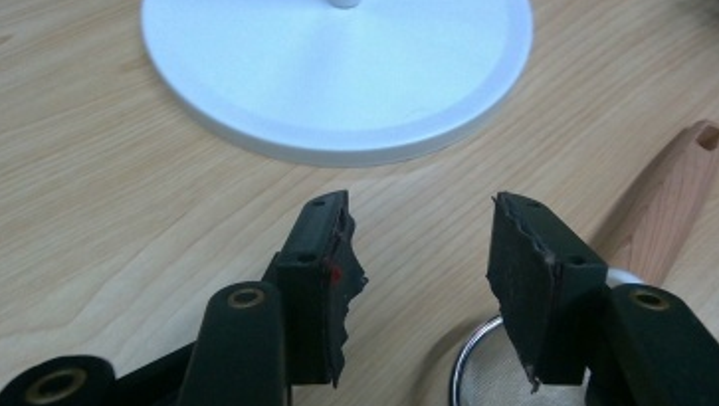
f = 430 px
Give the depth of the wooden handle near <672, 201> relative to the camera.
Approx. 17.2 cm
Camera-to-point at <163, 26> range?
Approx. 22.5 cm
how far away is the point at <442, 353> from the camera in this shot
Approx. 16.1 cm
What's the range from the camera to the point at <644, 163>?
Approx. 20.6 cm
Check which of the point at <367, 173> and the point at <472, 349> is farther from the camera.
The point at <367, 173>
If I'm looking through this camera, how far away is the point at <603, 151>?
Approx. 20.8 cm
